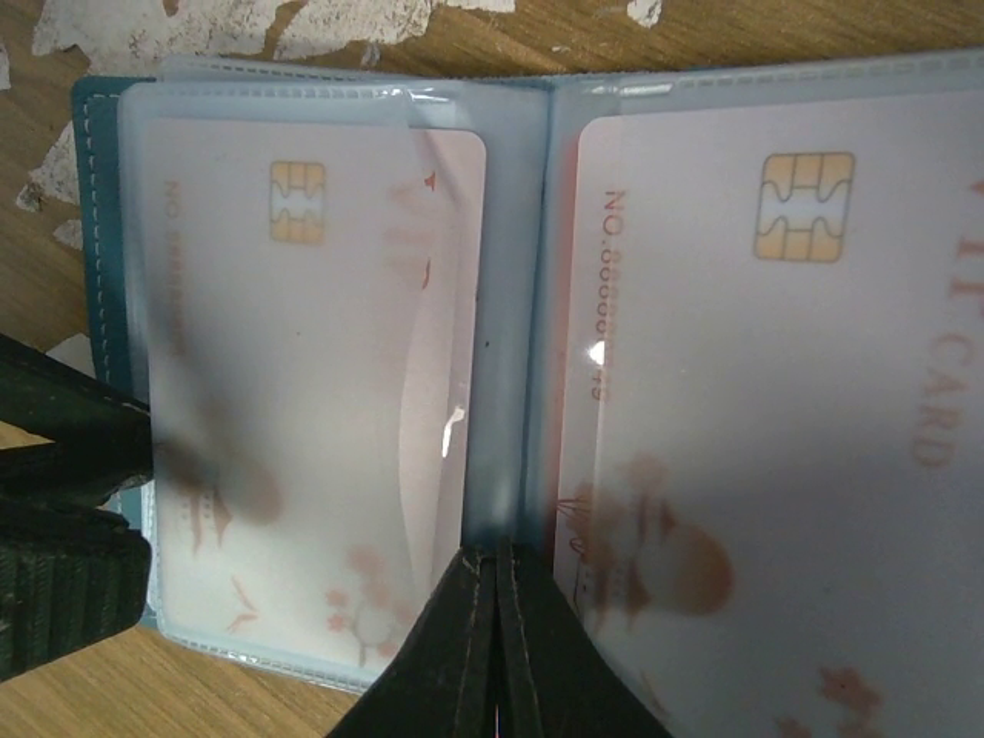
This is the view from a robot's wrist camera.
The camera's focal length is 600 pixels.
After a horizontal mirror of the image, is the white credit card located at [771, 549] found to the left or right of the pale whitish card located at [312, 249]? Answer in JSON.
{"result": "left"}
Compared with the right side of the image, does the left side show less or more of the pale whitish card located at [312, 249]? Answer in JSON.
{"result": "more"}
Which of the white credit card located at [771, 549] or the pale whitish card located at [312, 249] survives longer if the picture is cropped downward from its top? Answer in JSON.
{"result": "the white credit card"}
